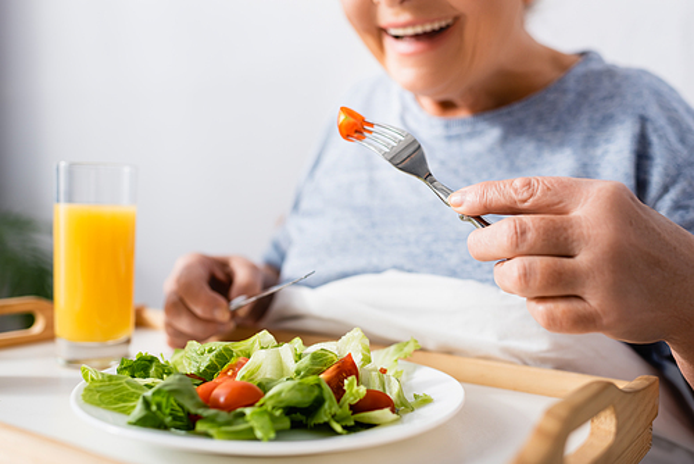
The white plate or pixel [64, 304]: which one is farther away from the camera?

pixel [64, 304]

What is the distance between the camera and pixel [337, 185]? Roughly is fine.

roughly 943 mm

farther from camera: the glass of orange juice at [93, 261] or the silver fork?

the glass of orange juice

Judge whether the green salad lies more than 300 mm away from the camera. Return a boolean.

true

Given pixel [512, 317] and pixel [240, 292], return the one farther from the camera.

pixel [240, 292]

